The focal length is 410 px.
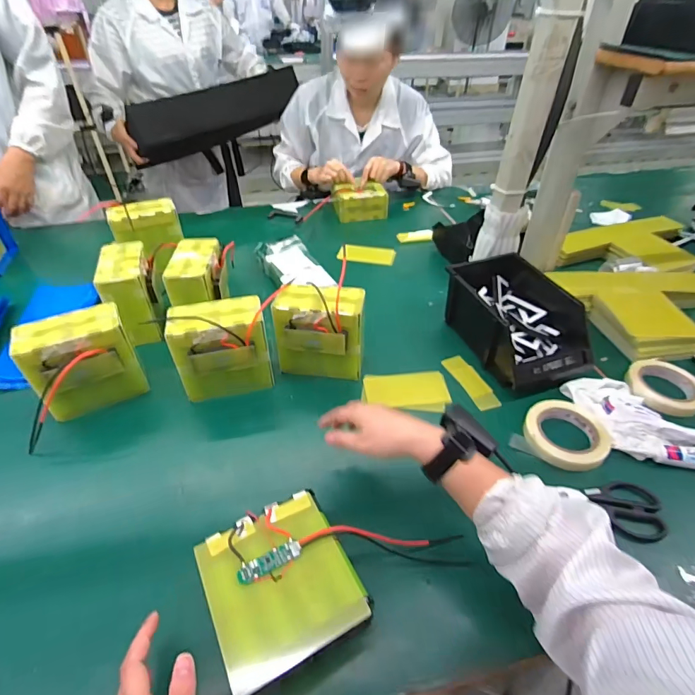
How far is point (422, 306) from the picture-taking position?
88.6 cm

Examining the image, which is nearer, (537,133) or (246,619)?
(246,619)

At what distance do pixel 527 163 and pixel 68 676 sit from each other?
0.931 metres

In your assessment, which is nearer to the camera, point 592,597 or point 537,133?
point 592,597

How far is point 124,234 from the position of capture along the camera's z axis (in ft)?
2.907

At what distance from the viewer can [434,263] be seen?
1.025 metres

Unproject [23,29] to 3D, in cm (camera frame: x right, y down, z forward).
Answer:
(-80.2, -78.8, 102.3)

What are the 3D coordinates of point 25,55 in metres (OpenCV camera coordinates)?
(-0.815, -0.738, 1.045)

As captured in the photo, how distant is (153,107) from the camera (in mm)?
1285

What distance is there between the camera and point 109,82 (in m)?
1.389

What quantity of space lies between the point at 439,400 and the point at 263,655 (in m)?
0.433

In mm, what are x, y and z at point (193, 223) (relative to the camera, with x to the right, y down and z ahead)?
(-438, -354, 1179)

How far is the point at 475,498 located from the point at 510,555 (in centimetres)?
5.9

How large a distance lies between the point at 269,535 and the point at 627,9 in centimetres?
86.5

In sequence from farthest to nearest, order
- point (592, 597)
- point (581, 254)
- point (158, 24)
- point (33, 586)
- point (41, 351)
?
1. point (158, 24)
2. point (581, 254)
3. point (41, 351)
4. point (33, 586)
5. point (592, 597)

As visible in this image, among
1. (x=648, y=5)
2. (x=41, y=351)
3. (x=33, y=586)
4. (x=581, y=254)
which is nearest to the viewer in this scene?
(x=33, y=586)

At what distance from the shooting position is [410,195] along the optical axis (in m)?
1.368

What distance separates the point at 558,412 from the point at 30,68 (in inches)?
57.77

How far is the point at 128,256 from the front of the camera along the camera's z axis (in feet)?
2.526

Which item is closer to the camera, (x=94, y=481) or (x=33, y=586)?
(x=33, y=586)

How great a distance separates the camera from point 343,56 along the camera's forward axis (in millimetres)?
1112

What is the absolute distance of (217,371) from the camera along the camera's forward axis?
2.114 ft

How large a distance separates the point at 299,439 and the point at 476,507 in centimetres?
31.2
